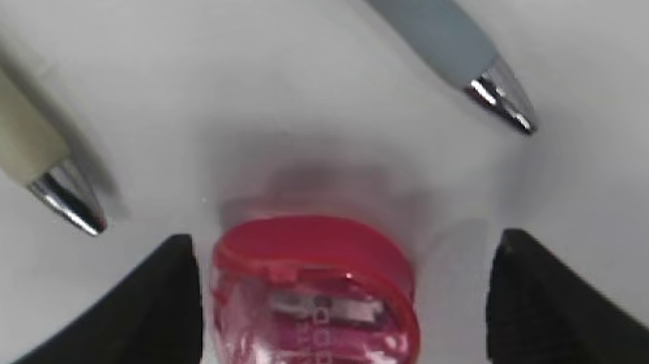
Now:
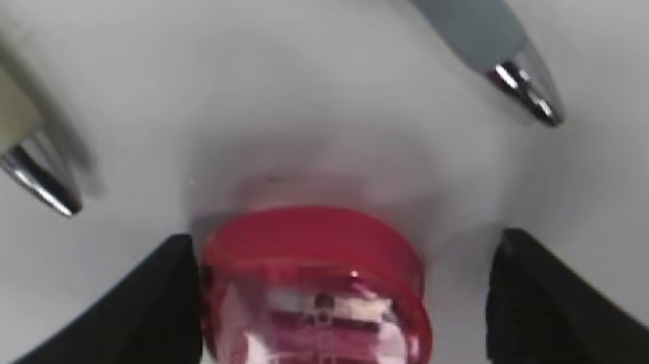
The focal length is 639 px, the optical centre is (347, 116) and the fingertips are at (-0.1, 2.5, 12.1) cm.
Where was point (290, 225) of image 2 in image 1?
[290, 231]
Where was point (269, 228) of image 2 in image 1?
[271, 235]
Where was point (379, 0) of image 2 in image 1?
[362, 26]
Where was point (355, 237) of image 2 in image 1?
[349, 243]
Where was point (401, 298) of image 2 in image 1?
[391, 298]
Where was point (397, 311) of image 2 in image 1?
[388, 311]
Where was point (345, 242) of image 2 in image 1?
[339, 247]
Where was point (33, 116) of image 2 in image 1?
[60, 147]
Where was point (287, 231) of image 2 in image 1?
[287, 237]
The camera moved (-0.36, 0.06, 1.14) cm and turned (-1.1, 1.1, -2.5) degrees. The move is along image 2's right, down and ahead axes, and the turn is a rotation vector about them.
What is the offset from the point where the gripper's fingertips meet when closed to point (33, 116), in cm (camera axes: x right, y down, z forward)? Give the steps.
In image 1: (60, 147)
Lens distortion: small
With the camera's turn undone = (60, 147) rotated by (1.1, -1.1, 2.5) degrees = (44, 122)
Parallax in x = 44 - 33 = 11 px
Pixels from centre = 44 - 347 = -303 px
Depth = (focal length * move right - pixels from centre * move ahead) / parallax = (639 * (-0.36) - (-303) * 1.14) / 11 = (-230.04 - (-345.42)) / 11 = 115.38 / 11 = 10.5 cm
Right of the camera = (x - centre x) * depth / focal length = (33 - 347) * 10.5 / 639 = -5.2 cm
Down from the camera = (y - centre y) * depth / focal length = (116 - 116) * 10.5 / 639 = 0.0 cm
Offset = (right, down, depth) - fingertips = (-5.2, 0.0, 10.5) - (-0.1, 2.5, 12.1) = (-5.1, -2.5, -1.6) cm
Between the fingers? no
